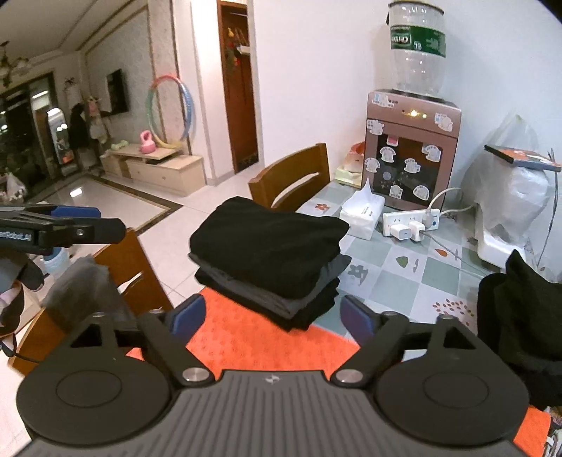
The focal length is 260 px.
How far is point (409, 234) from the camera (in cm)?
61.0
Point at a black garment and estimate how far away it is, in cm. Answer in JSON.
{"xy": [278, 252], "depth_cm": 45.2}
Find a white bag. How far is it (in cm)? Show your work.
Pixel: (361, 211)
Endpoints: (345, 201), (380, 216)
Apparent span = √((380 − 345)² + (216 − 201)²) = 38 px
Real span ≈ 9.9 cm
Distance = focal length × real span / apparent span = 260 × 9.9 / 38 = 67.7 cm
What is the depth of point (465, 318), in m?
0.424
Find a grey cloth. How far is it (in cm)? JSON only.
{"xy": [283, 307], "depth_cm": 41.5}
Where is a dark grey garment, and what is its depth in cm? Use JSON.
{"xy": [86, 289], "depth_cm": 41.2}
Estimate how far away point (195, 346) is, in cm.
43.0
